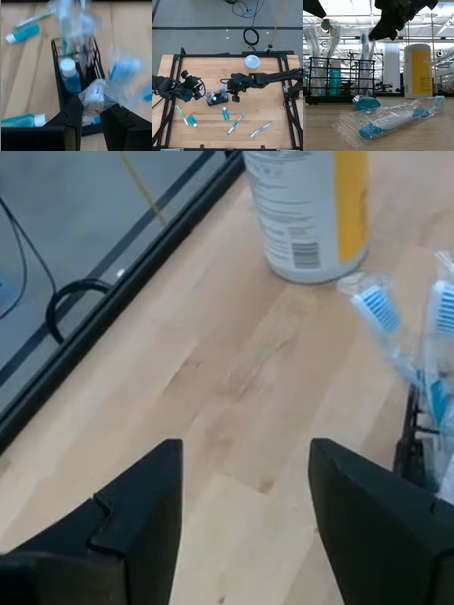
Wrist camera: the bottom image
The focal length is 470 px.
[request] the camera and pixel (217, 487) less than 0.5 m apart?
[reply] Yes
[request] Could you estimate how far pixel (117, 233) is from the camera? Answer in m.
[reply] Approximately 2.085 m.
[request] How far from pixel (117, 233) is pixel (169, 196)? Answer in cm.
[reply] approx 30.3 cm
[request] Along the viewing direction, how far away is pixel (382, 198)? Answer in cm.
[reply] I'd estimate 53.7 cm.
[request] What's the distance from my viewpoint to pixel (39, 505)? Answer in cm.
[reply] That's 40.8 cm.
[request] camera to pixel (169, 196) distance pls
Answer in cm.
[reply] Approximately 215.6 cm.
